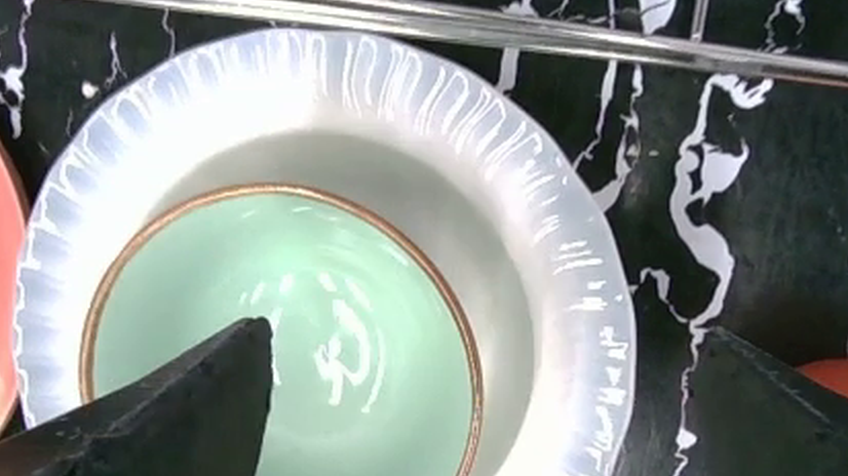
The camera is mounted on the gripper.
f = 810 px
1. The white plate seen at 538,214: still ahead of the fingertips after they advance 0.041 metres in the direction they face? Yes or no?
yes
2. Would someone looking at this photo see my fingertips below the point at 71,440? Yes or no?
no
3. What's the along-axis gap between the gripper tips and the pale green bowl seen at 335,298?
0.080 metres
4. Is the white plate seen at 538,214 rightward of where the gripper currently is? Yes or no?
yes
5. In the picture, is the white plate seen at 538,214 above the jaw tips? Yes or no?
yes
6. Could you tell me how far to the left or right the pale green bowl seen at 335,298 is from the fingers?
left: 0.048 metres
